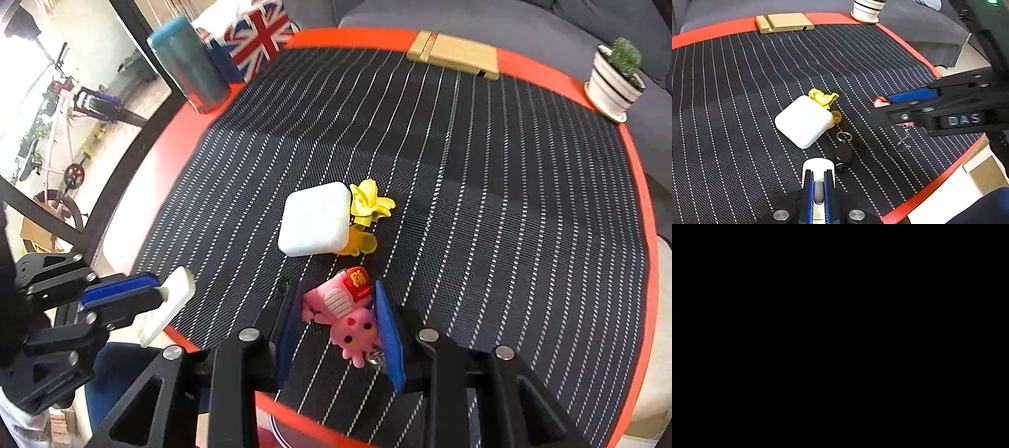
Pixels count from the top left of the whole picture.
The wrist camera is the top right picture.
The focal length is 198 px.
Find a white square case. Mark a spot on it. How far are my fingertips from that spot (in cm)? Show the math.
Where the fingertips would meet: at (817, 179), depth ≈ 13.1 cm
White square case: at (804, 121), depth ≈ 23.7 cm
Ahead = object depth - fingertip depth = 23.7 - 13.1 = 10.6 cm
Right of the fingertips ≈ -1.7 cm
Down from the fingertips ≈ -4.4 cm
Straight-line distance = √(ahead² + right² + down²) = √(10.6² + (-1.7)² + (-4.4)²) = 11.6 cm
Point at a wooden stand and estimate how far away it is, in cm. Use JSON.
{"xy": [785, 23], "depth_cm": 40.3}
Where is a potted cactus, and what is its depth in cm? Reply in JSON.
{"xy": [869, 1], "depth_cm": 45.7}
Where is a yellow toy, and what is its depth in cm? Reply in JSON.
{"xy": [823, 98], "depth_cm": 25.9}
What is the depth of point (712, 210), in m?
0.171
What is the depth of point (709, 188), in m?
0.184
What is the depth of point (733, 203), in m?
0.180
